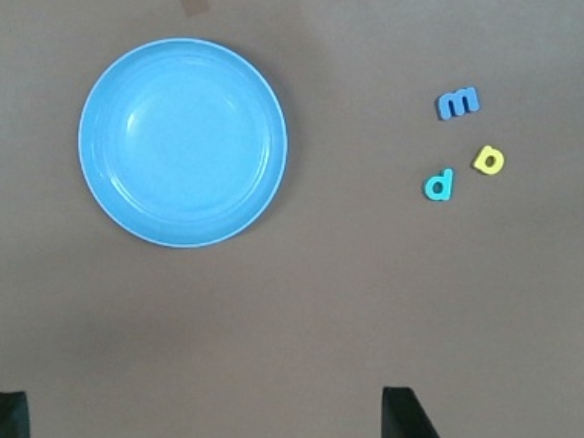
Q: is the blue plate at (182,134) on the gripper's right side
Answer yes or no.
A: No
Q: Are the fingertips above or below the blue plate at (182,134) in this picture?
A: In the picture, the fingertips are below the blue plate at (182,134).
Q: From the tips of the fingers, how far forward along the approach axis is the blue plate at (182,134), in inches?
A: Roughly 16.5 inches ahead of the tips.
